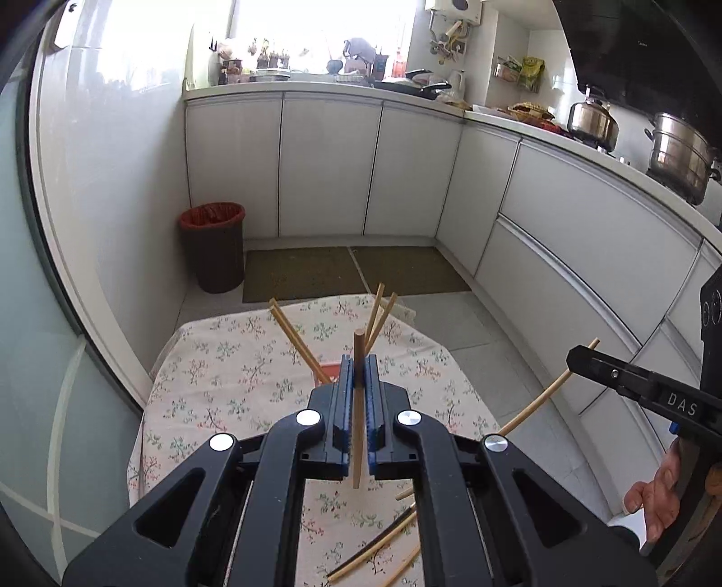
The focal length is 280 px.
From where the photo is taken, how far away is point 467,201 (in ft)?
3.73

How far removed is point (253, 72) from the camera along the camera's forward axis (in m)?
1.05

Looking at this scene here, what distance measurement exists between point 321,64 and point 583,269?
1.65 m

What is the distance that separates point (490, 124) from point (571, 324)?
817 mm

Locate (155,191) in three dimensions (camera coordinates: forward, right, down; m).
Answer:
(0.649, -0.640, -0.325)

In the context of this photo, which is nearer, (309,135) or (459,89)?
(309,135)

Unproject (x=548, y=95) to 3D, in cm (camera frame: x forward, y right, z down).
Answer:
(97.6, 105.3, -112.4)

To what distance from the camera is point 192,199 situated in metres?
0.98

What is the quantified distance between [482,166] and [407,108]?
0.40m

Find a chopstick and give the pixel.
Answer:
(356, 433)

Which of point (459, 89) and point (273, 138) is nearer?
point (273, 138)

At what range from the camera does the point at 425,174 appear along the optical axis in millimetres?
1194

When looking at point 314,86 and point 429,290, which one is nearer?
point 314,86

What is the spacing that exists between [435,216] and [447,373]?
103.3cm

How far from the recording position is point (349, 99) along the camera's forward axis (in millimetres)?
900

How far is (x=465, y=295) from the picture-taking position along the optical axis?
3.944 feet

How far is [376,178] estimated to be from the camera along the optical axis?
1158 millimetres

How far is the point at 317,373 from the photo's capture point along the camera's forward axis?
1.200ft
